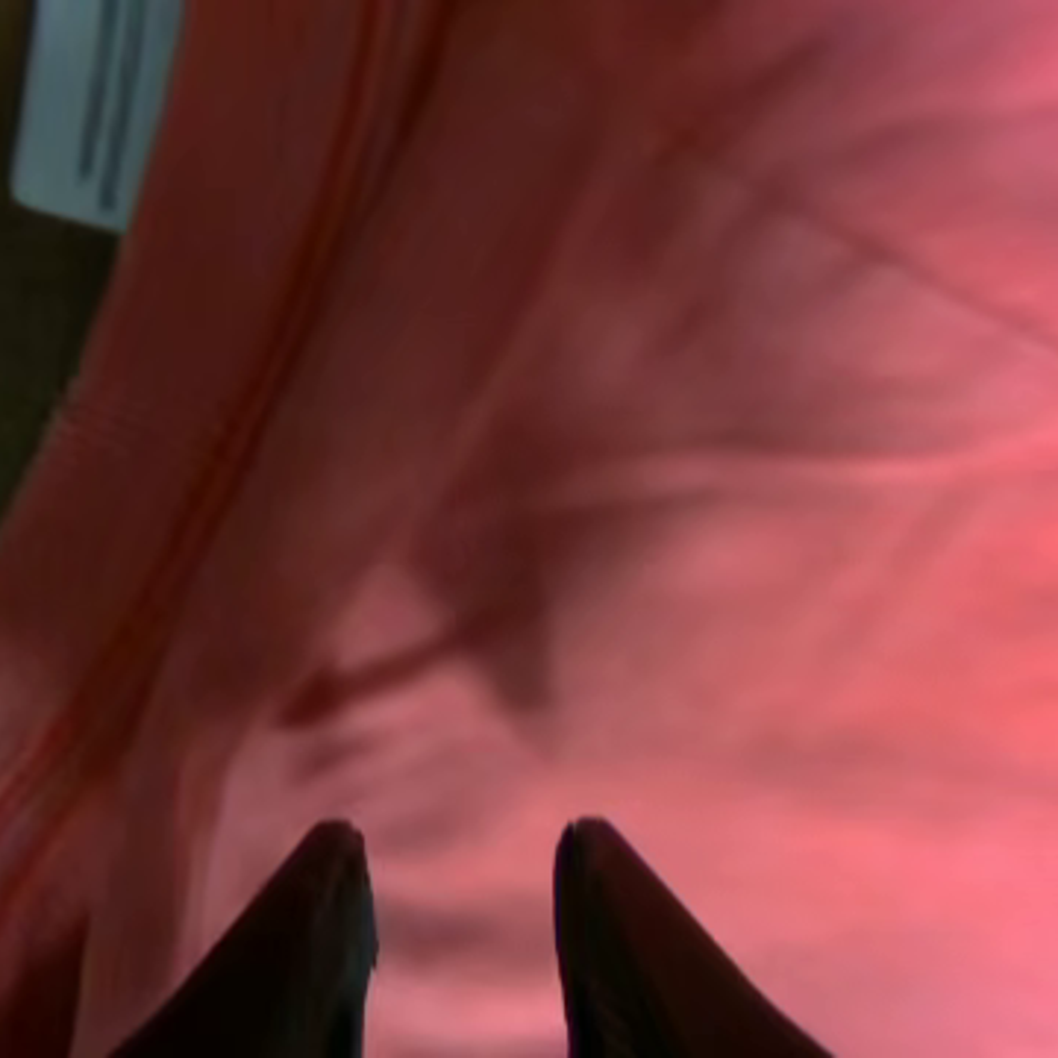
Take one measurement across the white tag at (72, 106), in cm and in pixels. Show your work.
Real size ≈ 1.2 cm
Edge pixels: (20, 99), (157, 118)
Apparent size = √((157 - 20)² + (118 - 99)²) = 138 px
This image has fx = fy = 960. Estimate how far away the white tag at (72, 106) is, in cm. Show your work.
Depth = focal length · real size / apparent size = 960 · 1.2 / 138 = 8.3 cm
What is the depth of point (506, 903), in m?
0.124
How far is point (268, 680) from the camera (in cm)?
10.7
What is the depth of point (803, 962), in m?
0.140
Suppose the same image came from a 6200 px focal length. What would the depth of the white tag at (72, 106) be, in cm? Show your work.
Depth = focal length · real size / apparent size = 6200 · 1.2 / 138 = 53.9 cm
